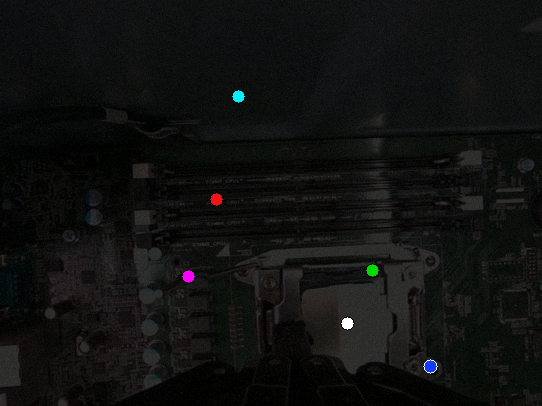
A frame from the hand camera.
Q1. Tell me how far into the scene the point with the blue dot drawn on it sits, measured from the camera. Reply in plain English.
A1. Roughly 17.2 centimetres.

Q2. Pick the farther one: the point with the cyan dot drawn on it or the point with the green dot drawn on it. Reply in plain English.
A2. The point with the green dot drawn on it is more distant.

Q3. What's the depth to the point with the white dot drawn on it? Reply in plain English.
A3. 16.3 centimetres.

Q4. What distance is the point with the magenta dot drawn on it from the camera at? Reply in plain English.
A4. About 16.3 centimetres.

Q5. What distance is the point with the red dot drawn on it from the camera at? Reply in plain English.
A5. That's 16.4 centimetres.

